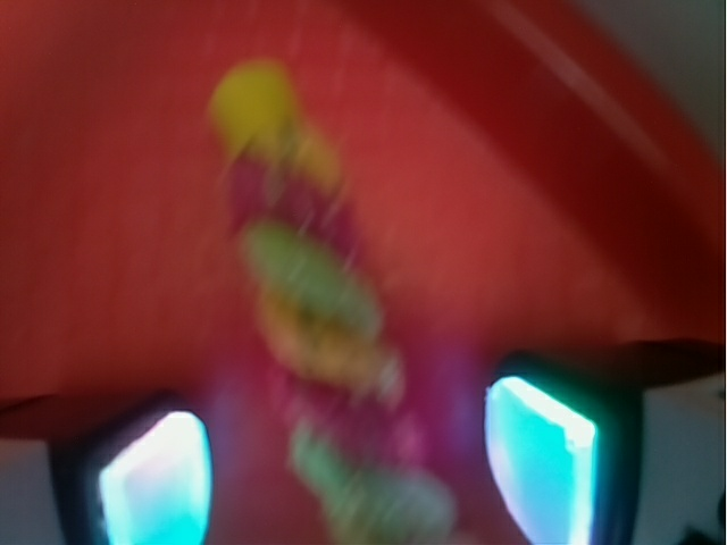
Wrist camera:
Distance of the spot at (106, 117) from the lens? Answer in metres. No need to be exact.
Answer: Roughly 0.07 m.
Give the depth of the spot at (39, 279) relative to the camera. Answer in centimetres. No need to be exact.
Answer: Roughly 7 cm.
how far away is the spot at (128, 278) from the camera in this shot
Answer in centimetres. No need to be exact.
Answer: Roughly 7 cm.
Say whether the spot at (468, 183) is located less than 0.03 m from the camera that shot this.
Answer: Nope.
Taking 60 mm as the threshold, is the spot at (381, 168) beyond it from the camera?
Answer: Yep.
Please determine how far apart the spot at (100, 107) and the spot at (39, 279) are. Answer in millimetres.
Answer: Roughly 36 mm.
